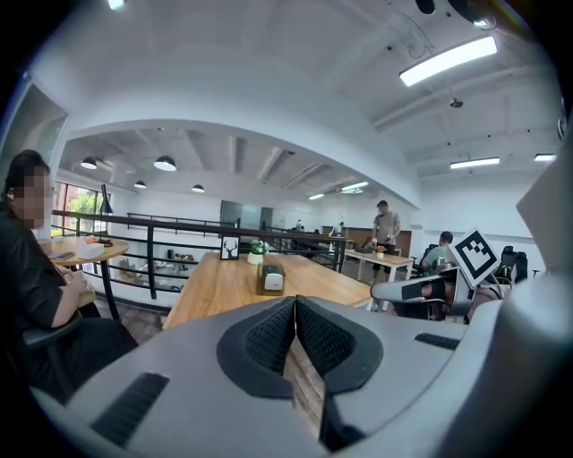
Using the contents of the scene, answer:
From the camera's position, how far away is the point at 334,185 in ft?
17.534

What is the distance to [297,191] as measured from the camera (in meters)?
6.603

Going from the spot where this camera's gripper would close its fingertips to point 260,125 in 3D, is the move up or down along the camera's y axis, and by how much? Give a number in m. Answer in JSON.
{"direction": "up", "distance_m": 1.328}

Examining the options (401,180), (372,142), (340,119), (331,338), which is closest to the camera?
(331,338)

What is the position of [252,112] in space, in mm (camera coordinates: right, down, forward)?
(-486, -1481, 1375)

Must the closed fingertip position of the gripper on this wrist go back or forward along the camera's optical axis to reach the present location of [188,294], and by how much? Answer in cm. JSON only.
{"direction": "forward", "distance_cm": 34.1}

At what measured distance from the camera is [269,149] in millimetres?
4176

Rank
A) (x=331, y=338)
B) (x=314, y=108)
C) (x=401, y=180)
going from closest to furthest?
1. (x=331, y=338)
2. (x=314, y=108)
3. (x=401, y=180)

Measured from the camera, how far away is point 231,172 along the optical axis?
5704mm

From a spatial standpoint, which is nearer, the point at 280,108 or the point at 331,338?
the point at 331,338

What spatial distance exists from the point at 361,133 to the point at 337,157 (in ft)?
3.474

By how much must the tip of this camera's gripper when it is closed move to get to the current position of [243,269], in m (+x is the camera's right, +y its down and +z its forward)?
(-0.321, 0.224, 0.760)

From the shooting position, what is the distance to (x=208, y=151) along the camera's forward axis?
4.110 m

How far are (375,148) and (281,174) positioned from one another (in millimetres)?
4174

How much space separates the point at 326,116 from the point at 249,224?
535.4 centimetres

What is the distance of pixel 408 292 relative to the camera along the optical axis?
0.447 ft

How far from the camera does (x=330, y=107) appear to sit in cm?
186.8

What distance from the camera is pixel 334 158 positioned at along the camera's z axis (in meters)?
1.852

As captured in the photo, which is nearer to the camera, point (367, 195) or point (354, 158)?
point (354, 158)

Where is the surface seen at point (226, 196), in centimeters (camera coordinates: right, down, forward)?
(-286.1, -147.0, 571.7)

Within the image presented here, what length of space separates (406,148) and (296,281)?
166.08 inches

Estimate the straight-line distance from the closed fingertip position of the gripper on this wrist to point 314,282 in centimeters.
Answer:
75.2

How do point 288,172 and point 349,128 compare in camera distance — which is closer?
point 349,128

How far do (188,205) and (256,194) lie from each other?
10.273 feet

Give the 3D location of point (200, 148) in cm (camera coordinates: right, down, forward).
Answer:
(-314.4, -285.1, 386.0)

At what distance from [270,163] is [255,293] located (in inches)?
196.92

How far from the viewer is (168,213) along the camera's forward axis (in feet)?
15.534
